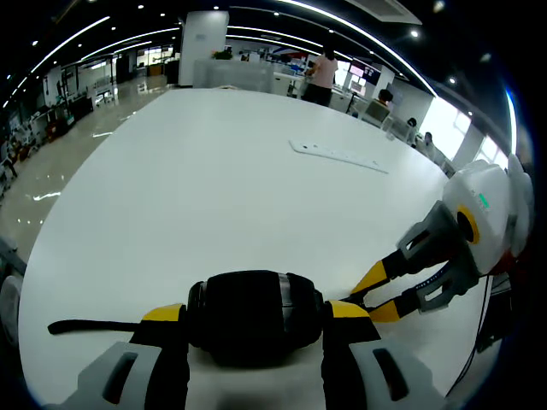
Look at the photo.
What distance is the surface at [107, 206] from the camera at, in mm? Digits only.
181
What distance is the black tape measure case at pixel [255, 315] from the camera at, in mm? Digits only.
65
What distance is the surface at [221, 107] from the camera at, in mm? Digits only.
478
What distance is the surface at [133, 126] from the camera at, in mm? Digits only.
336
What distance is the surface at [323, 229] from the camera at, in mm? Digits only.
226
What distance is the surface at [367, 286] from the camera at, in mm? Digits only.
151
